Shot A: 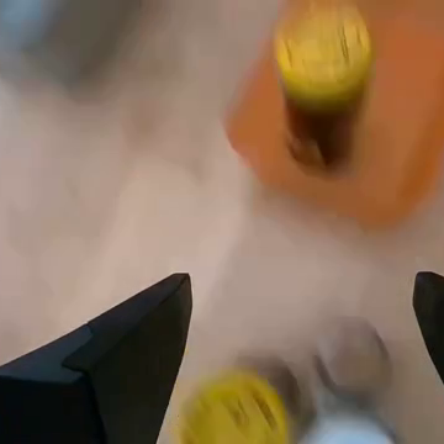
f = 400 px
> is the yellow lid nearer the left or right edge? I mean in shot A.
right
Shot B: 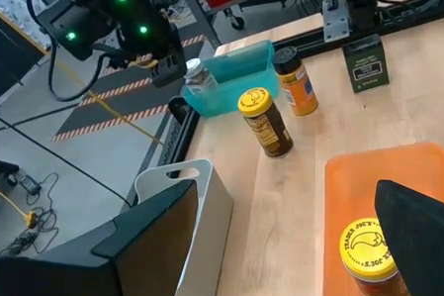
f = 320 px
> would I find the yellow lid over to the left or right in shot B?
right
